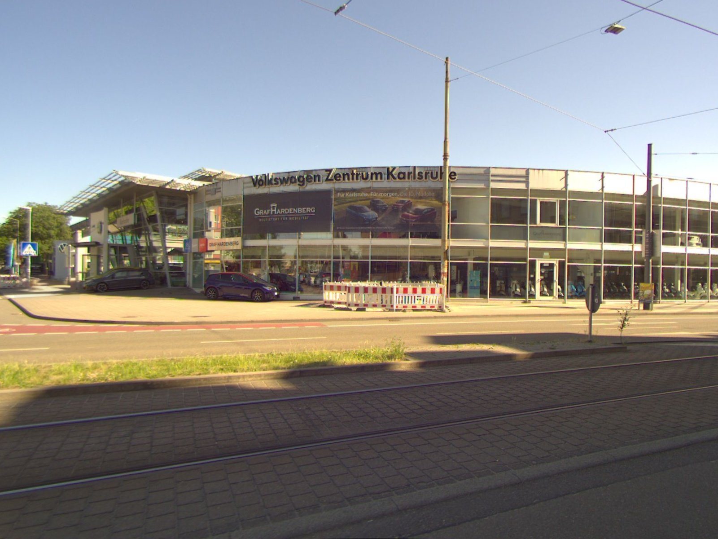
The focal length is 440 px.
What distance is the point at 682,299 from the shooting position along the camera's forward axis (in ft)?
77.6

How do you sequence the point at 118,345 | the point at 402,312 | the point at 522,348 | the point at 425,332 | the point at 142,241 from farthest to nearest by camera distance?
1. the point at 142,241
2. the point at 402,312
3. the point at 425,332
4. the point at 118,345
5. the point at 522,348

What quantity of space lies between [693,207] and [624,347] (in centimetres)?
2722

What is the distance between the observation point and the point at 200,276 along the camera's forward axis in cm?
3085

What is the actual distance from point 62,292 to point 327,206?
15932 millimetres

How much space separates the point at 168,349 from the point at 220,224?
2223cm

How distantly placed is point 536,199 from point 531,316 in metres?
10.6

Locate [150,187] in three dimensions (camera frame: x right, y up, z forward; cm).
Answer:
(-1463, 555, 3164)

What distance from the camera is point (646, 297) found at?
20913 millimetres

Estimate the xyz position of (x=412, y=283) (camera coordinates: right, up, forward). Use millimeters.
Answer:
(2286, -583, 18853)

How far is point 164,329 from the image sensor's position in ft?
38.6

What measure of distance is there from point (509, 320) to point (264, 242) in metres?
17.4

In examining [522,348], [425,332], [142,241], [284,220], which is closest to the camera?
[522,348]

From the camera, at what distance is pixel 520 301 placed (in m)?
21.7

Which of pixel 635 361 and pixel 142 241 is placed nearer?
pixel 635 361

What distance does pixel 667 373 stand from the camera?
6.36m

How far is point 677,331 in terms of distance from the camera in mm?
11386

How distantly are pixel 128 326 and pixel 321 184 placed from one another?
51.1 feet

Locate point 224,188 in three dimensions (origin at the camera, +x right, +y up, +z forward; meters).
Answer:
(-8.69, 5.01, 28.97)

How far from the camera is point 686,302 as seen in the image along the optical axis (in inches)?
889

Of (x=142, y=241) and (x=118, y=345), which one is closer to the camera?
(x=118, y=345)

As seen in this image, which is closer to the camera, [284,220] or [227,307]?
[227,307]

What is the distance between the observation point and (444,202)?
2296 cm
